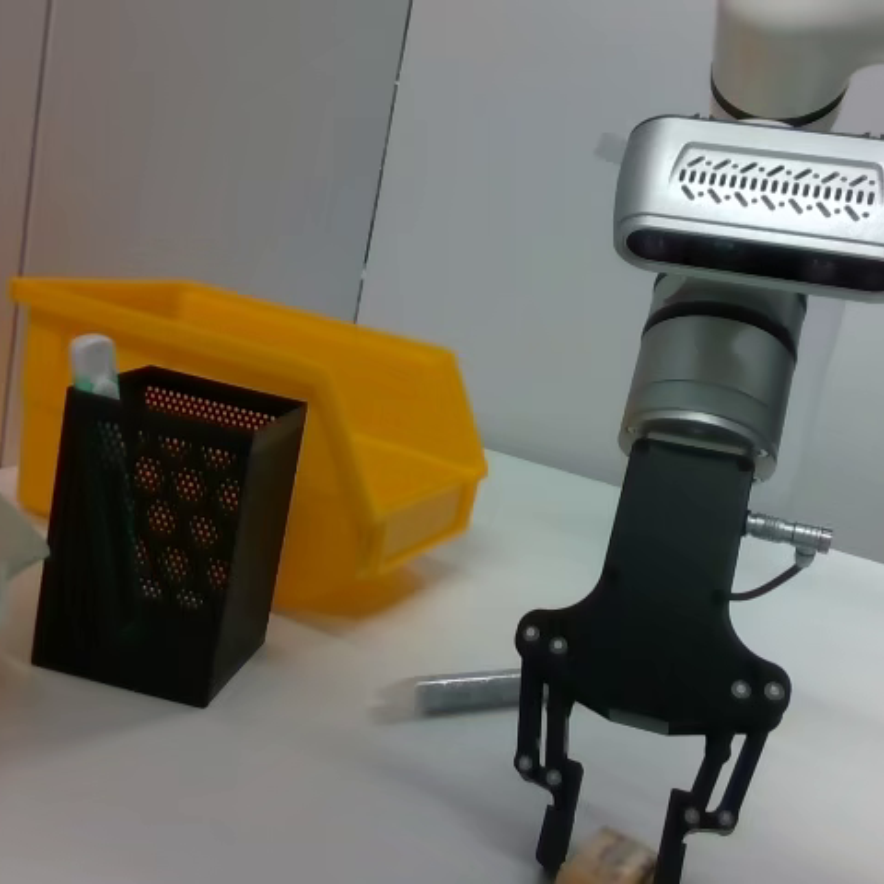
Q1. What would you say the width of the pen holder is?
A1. ~9.6 cm.

